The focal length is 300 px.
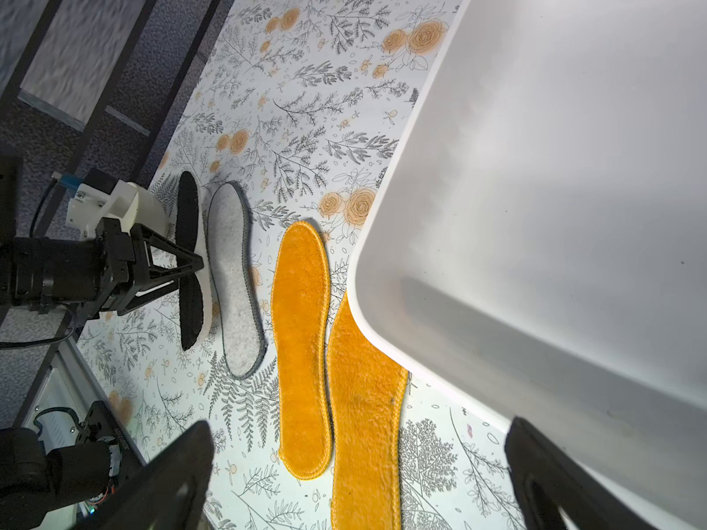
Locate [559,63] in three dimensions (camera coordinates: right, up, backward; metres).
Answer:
(0.174, 0.158, -0.249)

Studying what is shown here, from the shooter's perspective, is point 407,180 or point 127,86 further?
point 127,86

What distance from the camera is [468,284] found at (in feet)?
0.79

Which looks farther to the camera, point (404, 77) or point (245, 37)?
point (245, 37)

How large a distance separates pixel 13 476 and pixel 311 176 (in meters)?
0.43

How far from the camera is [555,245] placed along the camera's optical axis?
0.717 ft

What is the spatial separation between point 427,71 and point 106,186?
0.38 meters

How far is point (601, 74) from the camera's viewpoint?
23.2 cm

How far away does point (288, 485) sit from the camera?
0.28 m

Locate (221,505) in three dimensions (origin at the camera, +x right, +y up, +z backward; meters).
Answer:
(-0.137, -0.232, -0.307)

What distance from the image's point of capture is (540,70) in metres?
0.26

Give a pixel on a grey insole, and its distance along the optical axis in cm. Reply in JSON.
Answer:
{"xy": [234, 276], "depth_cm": 37.3}

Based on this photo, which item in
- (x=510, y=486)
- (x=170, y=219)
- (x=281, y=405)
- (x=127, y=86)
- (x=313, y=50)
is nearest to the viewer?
(x=510, y=486)

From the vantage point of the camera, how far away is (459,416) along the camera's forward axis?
0.733 ft

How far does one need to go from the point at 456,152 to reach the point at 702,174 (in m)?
0.16

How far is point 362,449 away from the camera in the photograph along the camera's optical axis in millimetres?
245

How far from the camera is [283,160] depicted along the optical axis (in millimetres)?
397

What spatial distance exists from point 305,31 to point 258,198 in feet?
0.83
